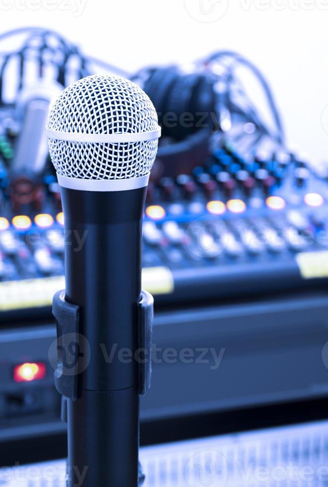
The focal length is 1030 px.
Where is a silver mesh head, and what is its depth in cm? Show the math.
Position in the image: (103, 119)
Edges: (56, 171), (143, 92)
Span in pixels = sqrt((143 - 56)^2 + (171 - 92)^2) = 118 px
Actual span ≈ 5.2 cm
Depth = focal length * actual span / span in pixels = 1030 * 5.2 / 118 = 45.4 cm
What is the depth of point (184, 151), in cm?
103.2
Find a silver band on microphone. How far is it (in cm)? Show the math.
Position in the image: (103, 136)
Edges: (45, 134), (160, 136)
Span in pixels = sqrt((160 - 45)^2 + (136 - 134)^2) = 115 px
Actual span ≈ 5.0 cm
Depth = focal length * actual span / span in pixels = 1030 * 5.0 / 115 = 44.8 cm
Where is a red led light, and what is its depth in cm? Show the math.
Position in the image: (29, 372)
Edges: (13, 374), (45, 369)
Span in pixels = sqrt((45 - 13)^2 + (374 - 369)^2) = 32 px
Actual span ≈ 2.8 cm
Depth = focal length * actual span / span in pixels = 1030 * 2.8 / 32 = 90.1 cm
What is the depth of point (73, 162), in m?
0.453
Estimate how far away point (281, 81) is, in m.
1.245
